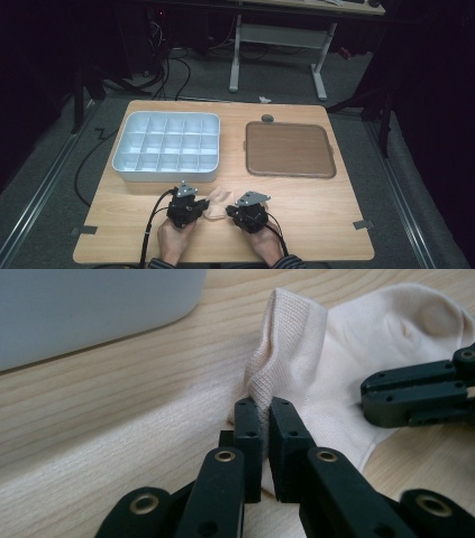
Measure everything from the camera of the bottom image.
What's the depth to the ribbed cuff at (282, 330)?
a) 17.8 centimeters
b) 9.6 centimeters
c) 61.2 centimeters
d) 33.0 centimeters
b) 9.6 centimeters

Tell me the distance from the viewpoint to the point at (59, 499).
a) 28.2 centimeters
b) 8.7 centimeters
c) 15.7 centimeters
b) 8.7 centimeters

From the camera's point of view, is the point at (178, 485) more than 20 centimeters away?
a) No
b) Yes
a) No

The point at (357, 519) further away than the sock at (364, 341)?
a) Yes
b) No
b) No

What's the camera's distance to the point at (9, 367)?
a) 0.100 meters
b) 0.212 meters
a) 0.100 meters

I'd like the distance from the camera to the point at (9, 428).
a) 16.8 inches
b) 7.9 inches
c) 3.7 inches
c) 3.7 inches

